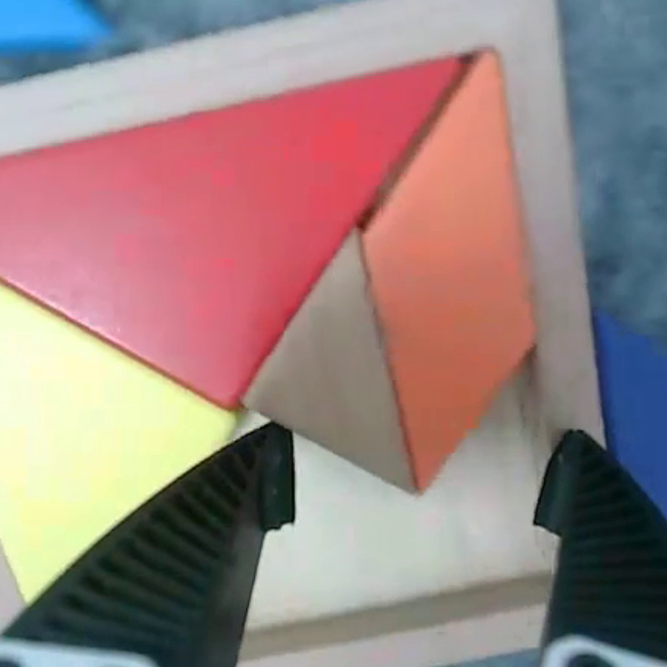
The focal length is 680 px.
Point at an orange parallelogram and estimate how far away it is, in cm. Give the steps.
Pixel: (448, 287)
Endpoints: (368, 284), (527, 260)
Size in the image = √((527 − 368)² + (284 − 260)²) = 161 px
True size ≈ 2.8 cm
Depth = focal length × true size / size in the image = 680 × 2.8 / 161 = 11.8 cm
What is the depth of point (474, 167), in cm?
11.5
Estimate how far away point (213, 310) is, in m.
0.120
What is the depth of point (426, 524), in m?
0.137
